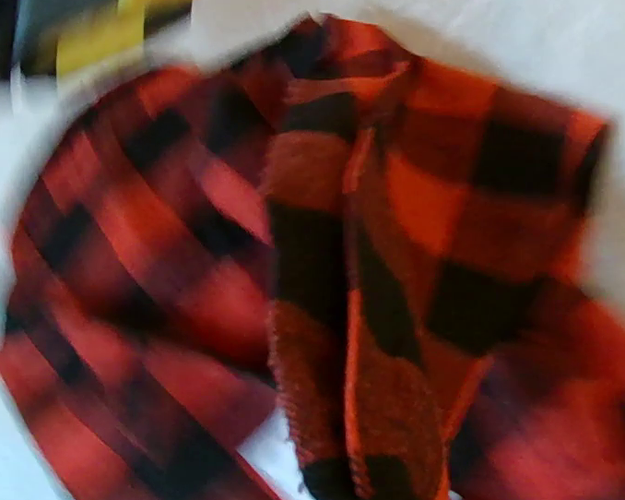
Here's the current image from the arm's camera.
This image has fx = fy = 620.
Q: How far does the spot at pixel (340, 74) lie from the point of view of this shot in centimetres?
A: About 30.6 cm
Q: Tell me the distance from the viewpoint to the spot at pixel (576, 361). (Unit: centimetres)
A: About 23.5 cm
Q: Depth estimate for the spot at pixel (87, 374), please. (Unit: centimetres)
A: About 30.9 cm
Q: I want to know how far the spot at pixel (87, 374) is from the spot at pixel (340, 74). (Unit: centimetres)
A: About 20.3 cm
